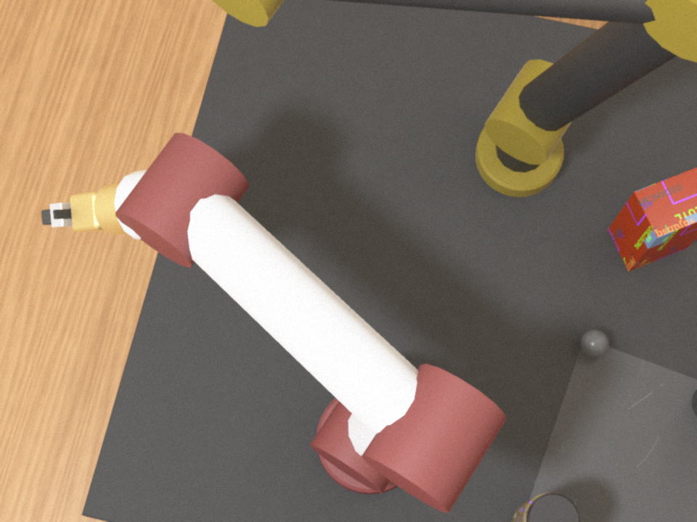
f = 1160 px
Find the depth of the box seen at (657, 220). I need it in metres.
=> 1.48 m.
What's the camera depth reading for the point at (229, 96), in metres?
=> 1.70 m.
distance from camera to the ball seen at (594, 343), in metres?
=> 1.56 m.
